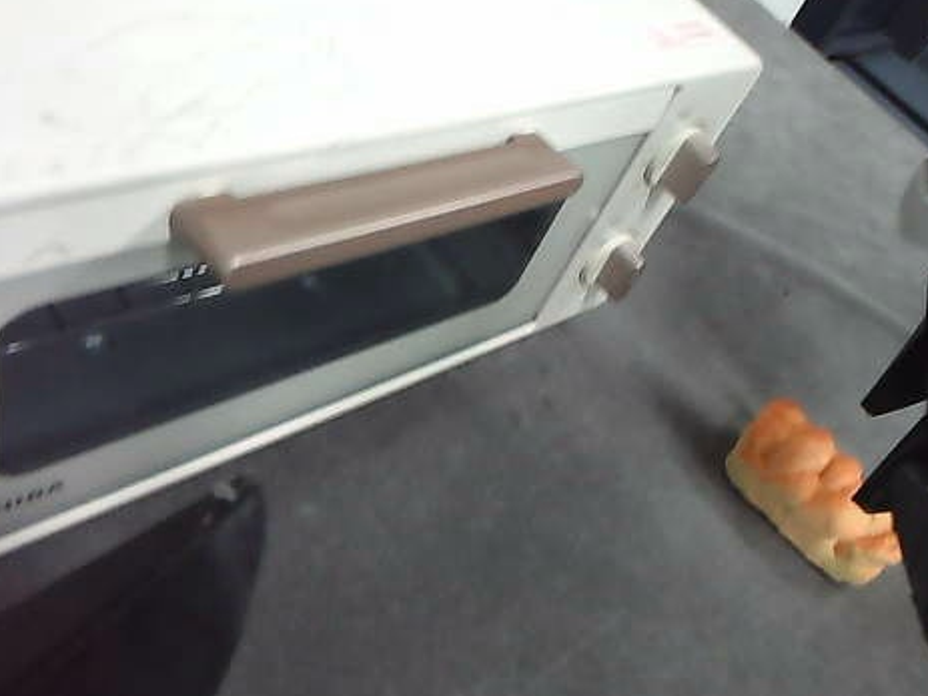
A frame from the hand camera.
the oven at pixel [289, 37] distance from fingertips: 8in.
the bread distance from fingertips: 15in.
